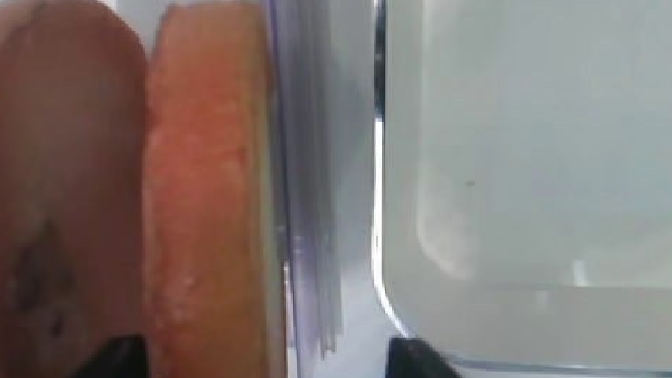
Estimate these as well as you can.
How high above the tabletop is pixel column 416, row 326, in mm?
18 millimetres
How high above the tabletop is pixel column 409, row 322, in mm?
19 millimetres
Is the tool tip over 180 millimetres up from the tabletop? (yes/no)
no
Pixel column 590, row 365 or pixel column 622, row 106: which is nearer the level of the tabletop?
pixel column 622, row 106
